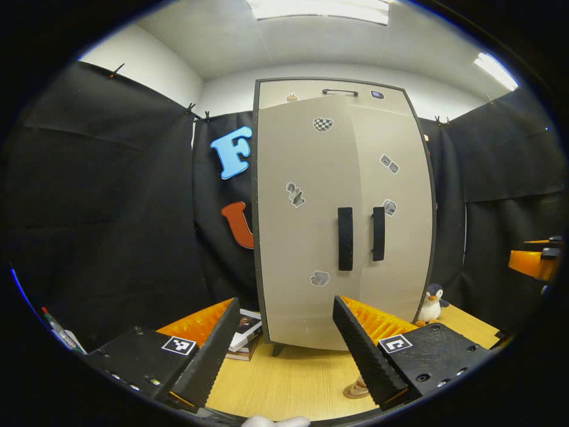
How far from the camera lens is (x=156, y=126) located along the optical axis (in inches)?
27.51

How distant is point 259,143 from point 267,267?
0.35 m

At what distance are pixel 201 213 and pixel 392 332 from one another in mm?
1155

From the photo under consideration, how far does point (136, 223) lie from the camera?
651 millimetres

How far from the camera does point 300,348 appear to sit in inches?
21.82

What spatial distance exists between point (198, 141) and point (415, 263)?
4.229 feet

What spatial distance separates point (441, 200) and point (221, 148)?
1.44 m

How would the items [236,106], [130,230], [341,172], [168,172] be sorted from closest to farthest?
[341,172] < [130,230] < [168,172] < [236,106]

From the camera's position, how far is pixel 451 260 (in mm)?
920

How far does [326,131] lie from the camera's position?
38.0 centimetres

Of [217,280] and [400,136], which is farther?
[217,280]

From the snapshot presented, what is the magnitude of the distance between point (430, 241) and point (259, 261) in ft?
1.55

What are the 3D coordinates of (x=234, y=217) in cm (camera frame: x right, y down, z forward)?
(-29.4, 2.5, 109.9)

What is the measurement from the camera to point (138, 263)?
0.64 meters

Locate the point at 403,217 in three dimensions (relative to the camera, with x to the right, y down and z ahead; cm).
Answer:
(29.4, 1.1, 40.8)

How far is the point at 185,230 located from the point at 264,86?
900mm

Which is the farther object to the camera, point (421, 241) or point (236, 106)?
point (236, 106)

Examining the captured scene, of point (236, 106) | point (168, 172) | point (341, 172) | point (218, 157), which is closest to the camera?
point (341, 172)

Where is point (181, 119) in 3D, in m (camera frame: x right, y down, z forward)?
(-0.602, -0.621, 0.871)

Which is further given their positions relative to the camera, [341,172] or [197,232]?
[197,232]

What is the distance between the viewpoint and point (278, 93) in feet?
1.49

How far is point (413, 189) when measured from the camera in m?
0.40

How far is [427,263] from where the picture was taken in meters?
0.42
